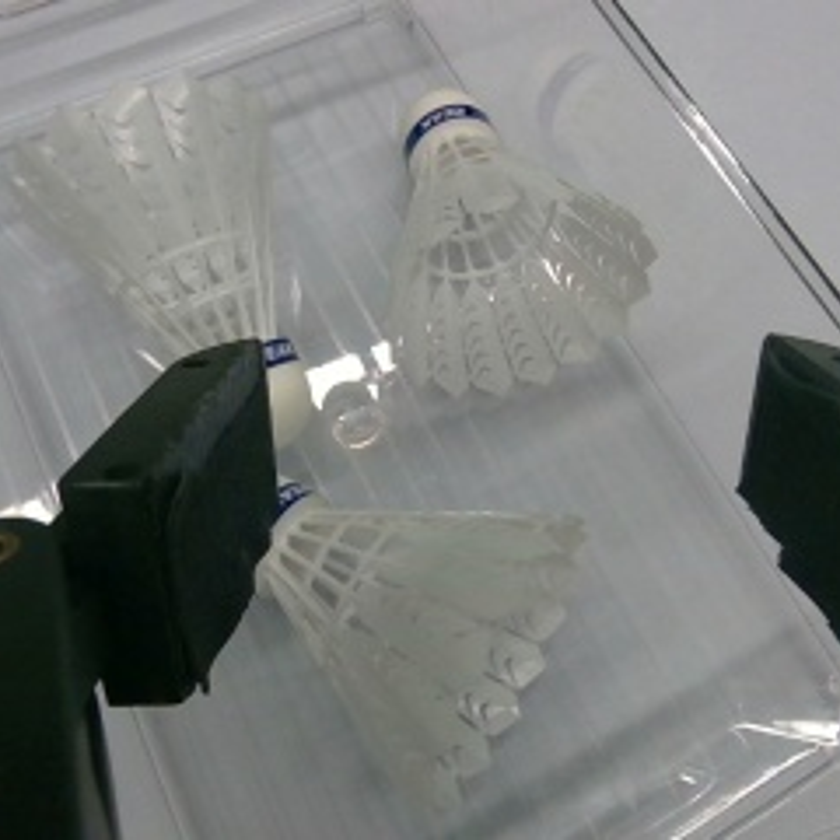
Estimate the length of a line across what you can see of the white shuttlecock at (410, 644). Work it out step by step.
Physical size ≈ 4.6 cm
Edge pixels: (395, 778), (425, 517)
Size in the image = √((425 - 395)² + (778 - 517)²) = 263 px
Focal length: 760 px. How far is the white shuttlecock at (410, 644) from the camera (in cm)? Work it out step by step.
Distance = focal length × physical size / size in the image = 760 × 4.6 / 263 = 13.3 cm
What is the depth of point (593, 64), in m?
0.245
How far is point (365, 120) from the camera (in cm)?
23.1
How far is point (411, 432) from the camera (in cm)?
19.8
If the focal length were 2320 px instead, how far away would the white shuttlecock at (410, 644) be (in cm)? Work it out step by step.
Distance = focal length × physical size / size in the image = 2320 × 4.6 / 263 = 40.6 cm
